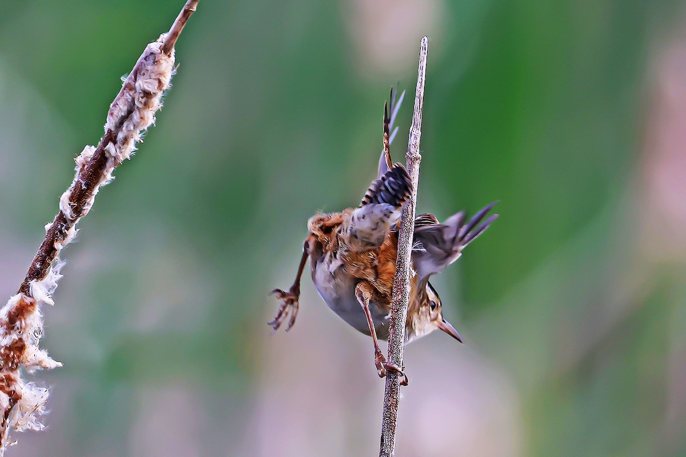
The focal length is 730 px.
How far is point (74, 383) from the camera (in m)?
0.316
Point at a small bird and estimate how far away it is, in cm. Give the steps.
Position in the image: (374, 257)
Edges: (347, 321), (402, 93)
Span in the image = √((402 - 347)² + (321 - 93)²) = 235 px
Physical span ≈ 7.0 cm
Depth = focal length · physical span / span in the image = 730 · 7.0 / 235 = 21.7 cm
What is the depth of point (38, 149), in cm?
31.9
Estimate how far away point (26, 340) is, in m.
0.123
